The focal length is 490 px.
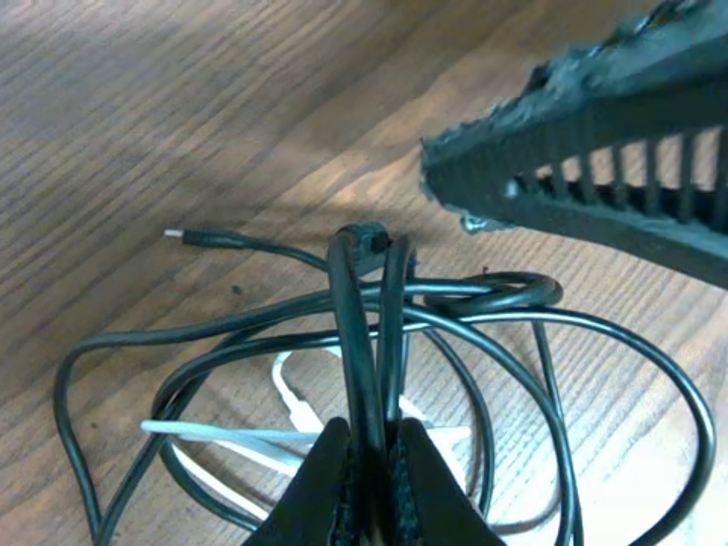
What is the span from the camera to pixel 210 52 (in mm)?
244

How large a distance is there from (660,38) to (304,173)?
0.188 m

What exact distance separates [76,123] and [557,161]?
0.229 metres

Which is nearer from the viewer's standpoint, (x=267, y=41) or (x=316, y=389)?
(x=316, y=389)

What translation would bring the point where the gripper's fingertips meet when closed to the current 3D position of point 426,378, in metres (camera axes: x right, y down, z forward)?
(0.027, 0.014, 0.128)

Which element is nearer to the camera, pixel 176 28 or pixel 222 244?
pixel 222 244

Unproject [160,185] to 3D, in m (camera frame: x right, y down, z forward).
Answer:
(-0.093, -0.040, 0.227)

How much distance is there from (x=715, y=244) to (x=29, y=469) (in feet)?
0.787

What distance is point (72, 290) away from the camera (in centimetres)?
21.4

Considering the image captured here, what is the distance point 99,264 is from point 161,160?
5.5 centimetres

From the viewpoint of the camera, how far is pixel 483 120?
84 millimetres

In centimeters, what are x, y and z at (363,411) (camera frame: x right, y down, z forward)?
(0.0, 2.5, 8.7)

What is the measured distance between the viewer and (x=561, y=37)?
27.1 centimetres

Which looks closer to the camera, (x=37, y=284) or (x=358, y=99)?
(x=37, y=284)

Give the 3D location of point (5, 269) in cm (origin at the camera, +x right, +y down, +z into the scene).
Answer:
(-15.3, -0.2, 21.2)

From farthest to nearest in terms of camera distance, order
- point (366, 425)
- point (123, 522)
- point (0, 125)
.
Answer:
1. point (0, 125)
2. point (123, 522)
3. point (366, 425)

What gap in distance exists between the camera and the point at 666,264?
0.088m

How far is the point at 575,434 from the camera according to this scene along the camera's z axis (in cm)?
22.5

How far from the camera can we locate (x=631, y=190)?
85mm

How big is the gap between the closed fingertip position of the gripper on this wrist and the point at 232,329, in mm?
129

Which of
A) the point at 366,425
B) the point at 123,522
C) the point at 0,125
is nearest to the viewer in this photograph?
the point at 366,425

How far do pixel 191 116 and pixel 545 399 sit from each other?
0.691 ft

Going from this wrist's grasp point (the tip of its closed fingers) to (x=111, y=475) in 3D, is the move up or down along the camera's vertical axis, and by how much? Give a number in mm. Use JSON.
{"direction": "down", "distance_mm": 48}

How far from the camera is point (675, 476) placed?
226mm

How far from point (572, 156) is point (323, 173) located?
17.3cm

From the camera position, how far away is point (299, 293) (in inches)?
8.83

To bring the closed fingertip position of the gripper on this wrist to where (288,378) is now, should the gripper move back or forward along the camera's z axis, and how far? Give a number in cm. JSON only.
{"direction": "forward", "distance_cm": 12.1}
